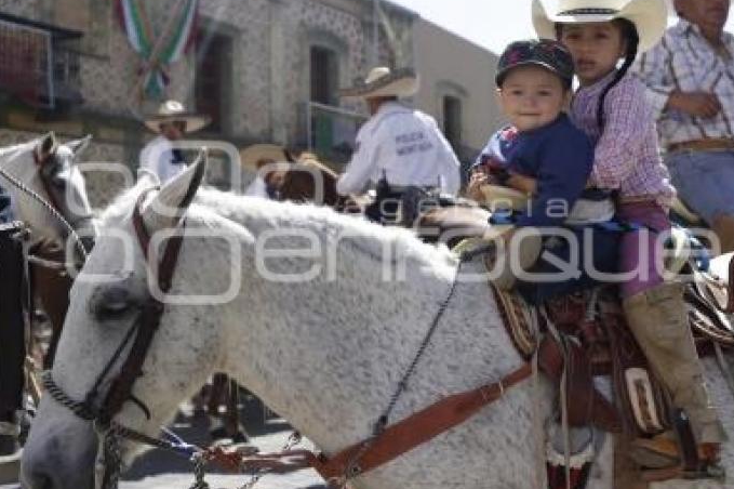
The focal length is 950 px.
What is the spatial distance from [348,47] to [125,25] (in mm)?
8138

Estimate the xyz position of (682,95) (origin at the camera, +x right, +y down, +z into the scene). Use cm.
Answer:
(166, -78, 496)

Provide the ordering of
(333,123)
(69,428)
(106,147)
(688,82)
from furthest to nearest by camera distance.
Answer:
(333,123), (106,147), (688,82), (69,428)

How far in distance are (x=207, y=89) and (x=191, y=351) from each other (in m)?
21.2

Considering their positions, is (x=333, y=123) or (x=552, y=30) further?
(x=333, y=123)

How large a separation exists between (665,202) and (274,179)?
571 cm

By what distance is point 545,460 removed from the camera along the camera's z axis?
269 cm

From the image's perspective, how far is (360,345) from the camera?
269 cm

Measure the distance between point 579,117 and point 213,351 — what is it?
56.5 inches

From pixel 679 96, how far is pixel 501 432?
2968 millimetres

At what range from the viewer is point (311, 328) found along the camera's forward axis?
2668 millimetres

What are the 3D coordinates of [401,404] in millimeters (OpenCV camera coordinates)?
(96, 442, 2637)

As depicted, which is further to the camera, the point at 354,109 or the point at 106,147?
the point at 354,109

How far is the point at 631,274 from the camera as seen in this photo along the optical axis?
2893mm

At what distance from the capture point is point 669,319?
2.83 m

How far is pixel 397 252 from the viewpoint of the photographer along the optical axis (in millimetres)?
2833

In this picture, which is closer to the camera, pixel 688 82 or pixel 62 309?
pixel 688 82

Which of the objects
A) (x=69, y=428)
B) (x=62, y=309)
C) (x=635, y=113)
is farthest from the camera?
(x=62, y=309)

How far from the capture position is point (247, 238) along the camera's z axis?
2668mm

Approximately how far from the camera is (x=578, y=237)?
9.53 ft

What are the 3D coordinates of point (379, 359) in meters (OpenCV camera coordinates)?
(0.04, 0.32, 2.68)

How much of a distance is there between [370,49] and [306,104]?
3.50 meters

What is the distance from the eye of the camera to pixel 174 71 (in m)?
21.5
